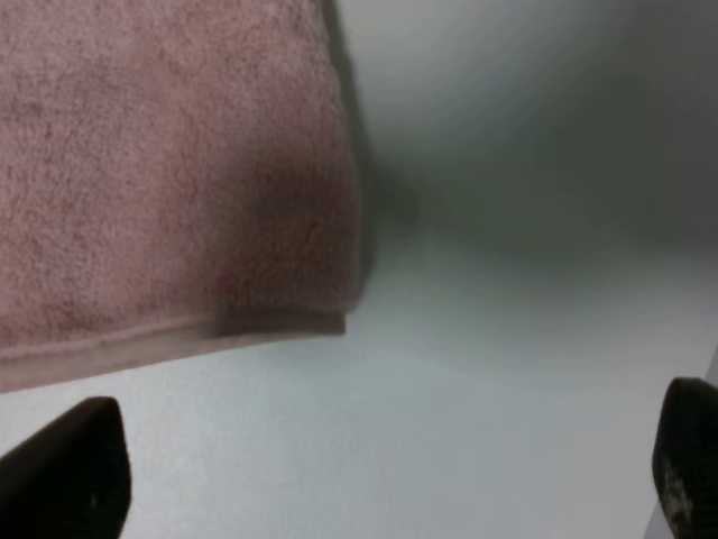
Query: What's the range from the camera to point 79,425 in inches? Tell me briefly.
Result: Estimated at 3.8in.
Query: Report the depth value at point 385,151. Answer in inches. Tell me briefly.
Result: Somewhere near 6.9in.
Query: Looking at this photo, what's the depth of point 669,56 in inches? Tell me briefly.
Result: Maybe 6.7in.
